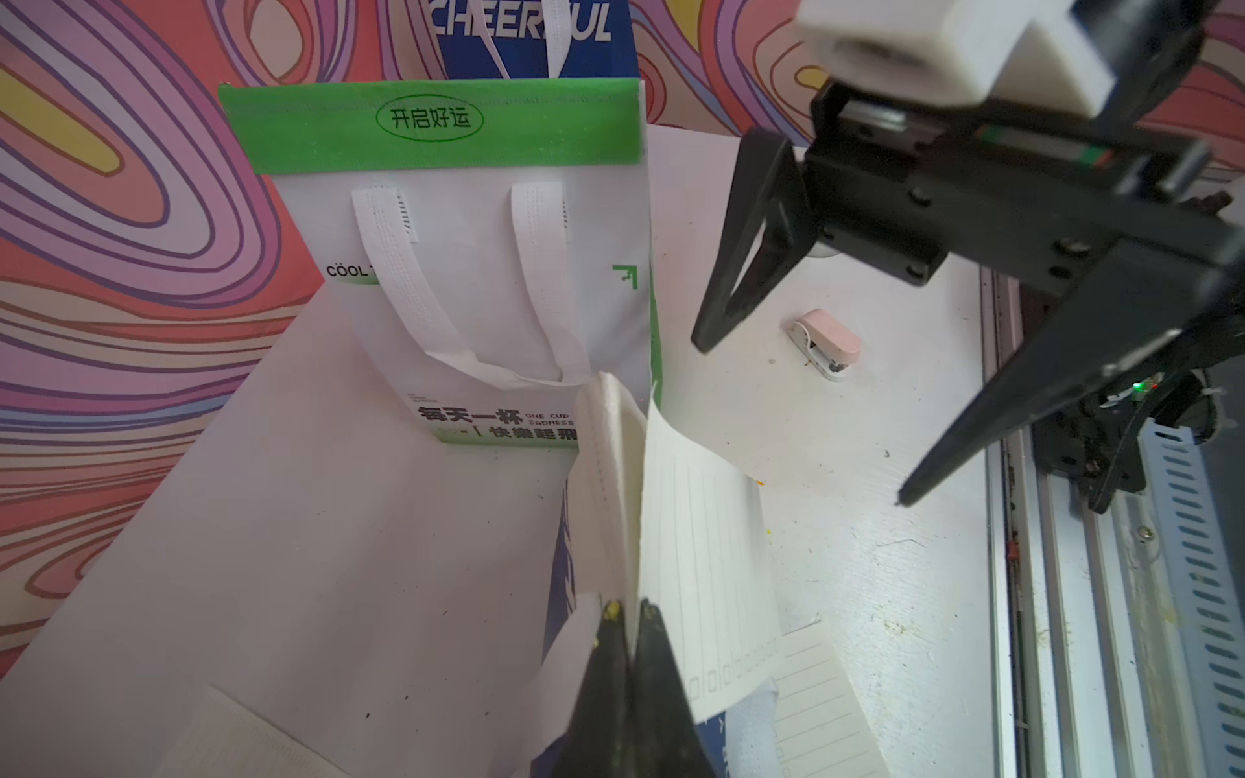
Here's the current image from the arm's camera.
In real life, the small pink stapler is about 6.2 cm long.
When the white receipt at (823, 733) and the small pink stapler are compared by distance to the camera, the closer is the white receipt.
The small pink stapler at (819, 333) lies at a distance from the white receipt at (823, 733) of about 28.6 cm.
